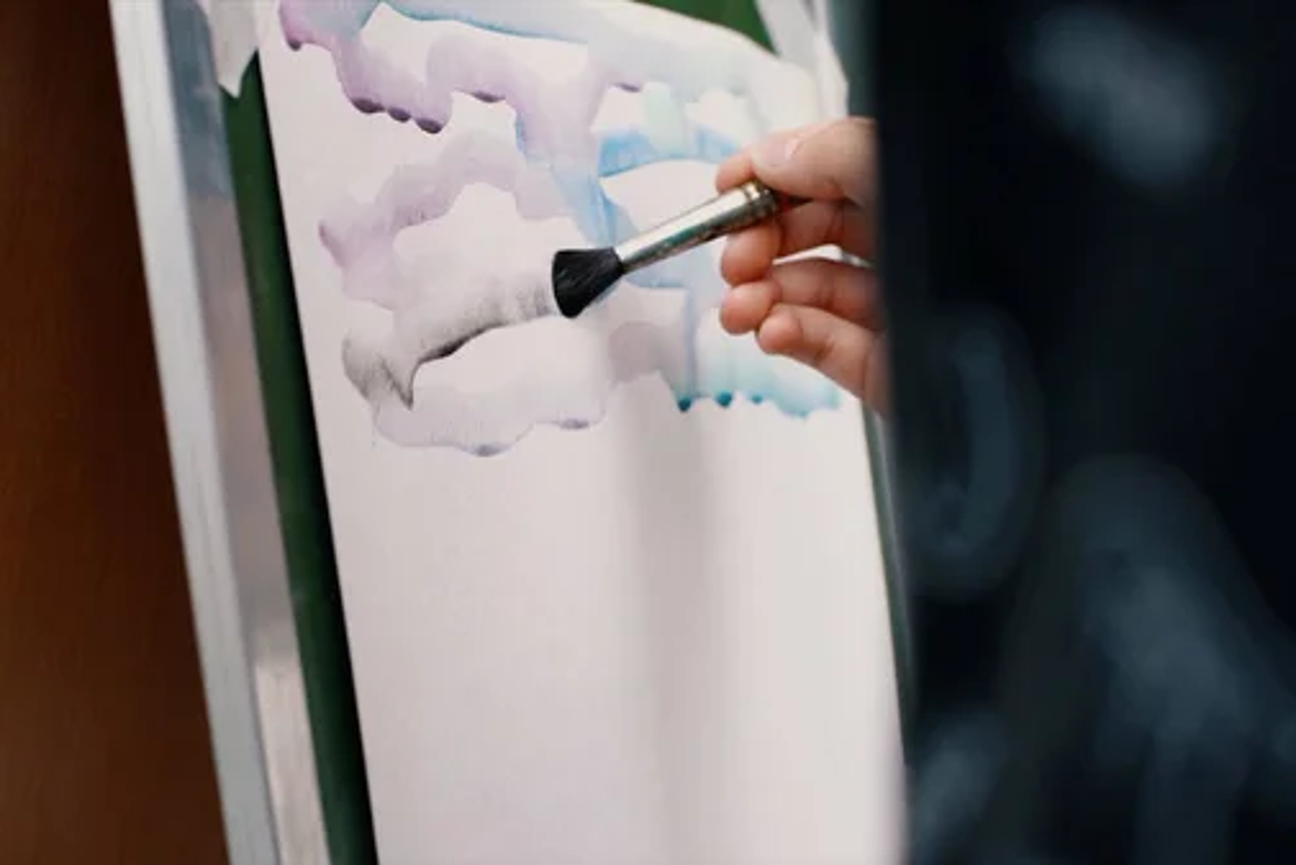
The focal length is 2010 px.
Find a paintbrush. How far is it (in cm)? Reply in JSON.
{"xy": [660, 245], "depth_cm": 61.9}
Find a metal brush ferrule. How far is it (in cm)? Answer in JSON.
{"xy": [699, 227], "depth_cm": 62.3}
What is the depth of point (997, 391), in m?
0.377
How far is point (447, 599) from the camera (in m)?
0.579
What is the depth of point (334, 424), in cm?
55.8
